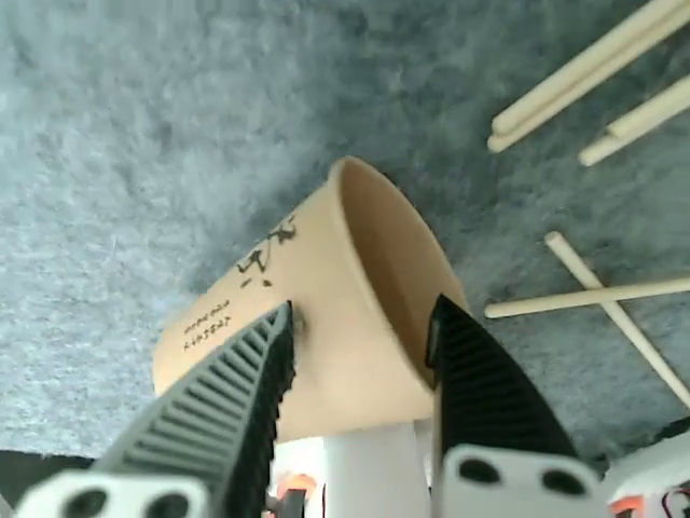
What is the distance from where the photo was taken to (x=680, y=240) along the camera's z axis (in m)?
0.18

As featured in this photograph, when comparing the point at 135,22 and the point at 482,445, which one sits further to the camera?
the point at 135,22

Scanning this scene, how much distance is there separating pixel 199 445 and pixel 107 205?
0.09 m

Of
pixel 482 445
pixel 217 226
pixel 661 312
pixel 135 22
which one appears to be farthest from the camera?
pixel 661 312

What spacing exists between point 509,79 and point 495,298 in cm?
8.9

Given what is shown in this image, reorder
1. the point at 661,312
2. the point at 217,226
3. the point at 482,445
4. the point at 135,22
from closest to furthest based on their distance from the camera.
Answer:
the point at 482,445, the point at 135,22, the point at 217,226, the point at 661,312

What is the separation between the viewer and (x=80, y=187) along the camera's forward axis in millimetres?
144

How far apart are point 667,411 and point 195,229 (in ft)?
0.89

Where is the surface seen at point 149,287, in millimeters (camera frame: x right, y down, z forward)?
(-69, 9, 174)

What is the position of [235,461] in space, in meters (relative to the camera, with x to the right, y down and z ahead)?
(-0.018, 0.033, 0.082)

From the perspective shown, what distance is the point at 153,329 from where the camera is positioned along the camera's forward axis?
18.9 centimetres

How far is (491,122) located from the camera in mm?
140

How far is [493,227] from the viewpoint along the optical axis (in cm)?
16.8

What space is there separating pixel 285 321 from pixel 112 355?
0.372 ft

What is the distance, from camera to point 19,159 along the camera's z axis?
0.447ft

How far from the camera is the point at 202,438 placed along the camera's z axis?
8.6cm

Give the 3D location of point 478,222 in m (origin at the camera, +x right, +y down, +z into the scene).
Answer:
(0.046, -0.014, 0.166)

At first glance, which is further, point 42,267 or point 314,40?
point 42,267

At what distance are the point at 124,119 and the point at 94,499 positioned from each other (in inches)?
3.80

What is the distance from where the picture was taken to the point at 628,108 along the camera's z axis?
140mm

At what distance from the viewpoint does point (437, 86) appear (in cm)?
13.2

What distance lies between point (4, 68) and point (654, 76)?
0.17 metres
